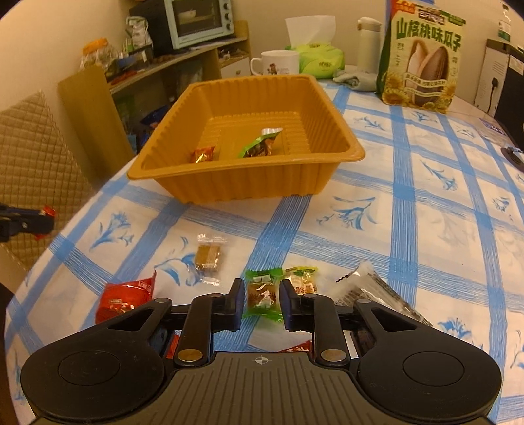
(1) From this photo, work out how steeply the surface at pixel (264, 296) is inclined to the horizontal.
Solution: 7°
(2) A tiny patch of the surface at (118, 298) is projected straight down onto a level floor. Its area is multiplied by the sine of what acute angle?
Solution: 86°
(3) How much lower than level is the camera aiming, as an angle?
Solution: 46°
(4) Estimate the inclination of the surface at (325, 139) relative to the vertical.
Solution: 14°
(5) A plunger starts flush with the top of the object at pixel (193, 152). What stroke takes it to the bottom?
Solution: 2.6 inches
